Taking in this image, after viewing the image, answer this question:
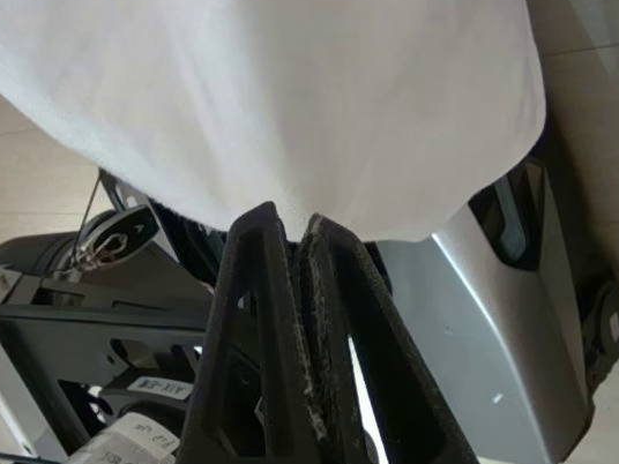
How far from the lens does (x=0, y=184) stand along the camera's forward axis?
1.732m

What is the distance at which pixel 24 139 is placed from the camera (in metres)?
1.552

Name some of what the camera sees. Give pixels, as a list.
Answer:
- thick white wrinkled duvet (240, 28)

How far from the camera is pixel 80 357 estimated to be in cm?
39.4

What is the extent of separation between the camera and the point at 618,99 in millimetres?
845

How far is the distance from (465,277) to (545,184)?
15.5 centimetres

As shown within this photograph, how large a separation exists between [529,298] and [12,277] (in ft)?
1.575

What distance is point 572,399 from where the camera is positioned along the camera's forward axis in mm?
790

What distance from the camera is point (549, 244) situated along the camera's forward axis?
0.762m

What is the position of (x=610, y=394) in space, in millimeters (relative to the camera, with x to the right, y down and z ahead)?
(419, 227, 1071)

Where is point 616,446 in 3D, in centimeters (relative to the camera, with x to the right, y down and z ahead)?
(44.7, 31.4, 111.9)

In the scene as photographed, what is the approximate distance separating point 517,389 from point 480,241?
162 mm

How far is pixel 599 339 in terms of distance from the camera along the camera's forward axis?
2.908 feet

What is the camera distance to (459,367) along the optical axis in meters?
0.783
